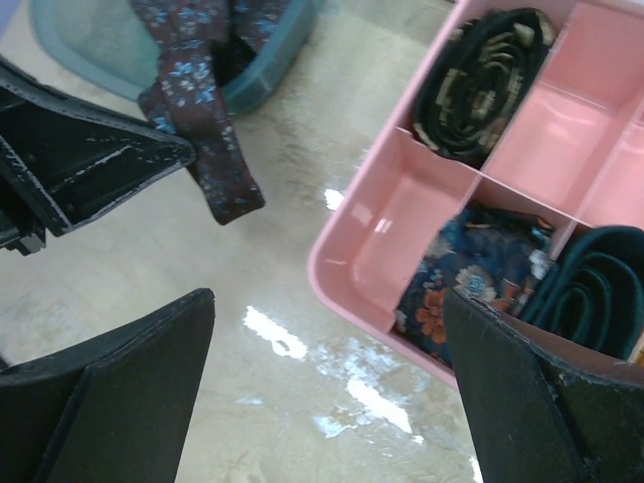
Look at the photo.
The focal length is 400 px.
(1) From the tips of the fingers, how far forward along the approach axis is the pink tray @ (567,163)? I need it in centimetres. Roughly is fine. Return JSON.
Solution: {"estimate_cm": 15}
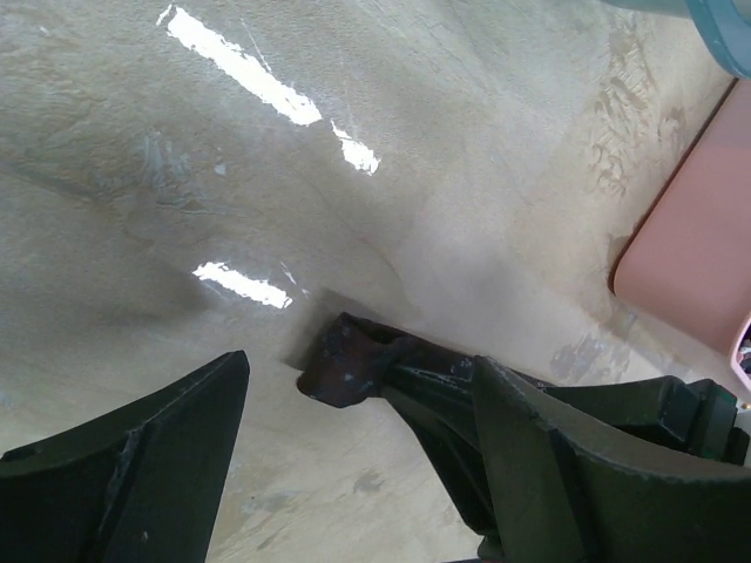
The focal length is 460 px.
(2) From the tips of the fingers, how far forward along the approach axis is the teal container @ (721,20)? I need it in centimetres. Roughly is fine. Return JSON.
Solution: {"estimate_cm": 5}
